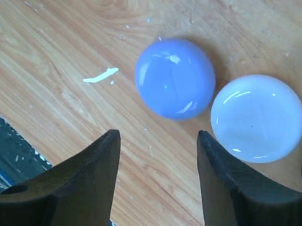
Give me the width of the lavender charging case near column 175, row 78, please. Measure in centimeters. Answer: 4.8 cm
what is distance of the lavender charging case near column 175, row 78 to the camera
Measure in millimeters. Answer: 158 mm
